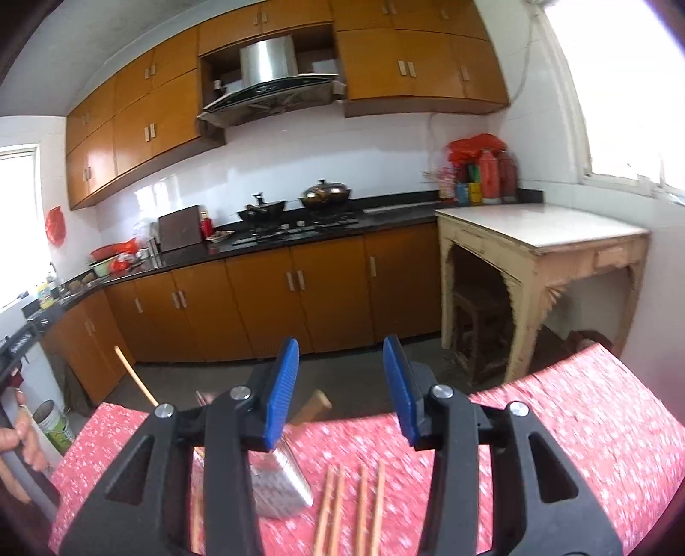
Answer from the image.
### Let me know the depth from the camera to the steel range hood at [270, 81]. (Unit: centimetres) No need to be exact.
107

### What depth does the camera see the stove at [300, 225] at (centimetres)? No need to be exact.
142

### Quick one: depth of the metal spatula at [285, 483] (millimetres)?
211

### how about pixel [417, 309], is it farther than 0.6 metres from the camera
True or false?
true

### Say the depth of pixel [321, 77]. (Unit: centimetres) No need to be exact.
109

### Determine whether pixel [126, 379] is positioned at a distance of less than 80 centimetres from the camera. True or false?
false

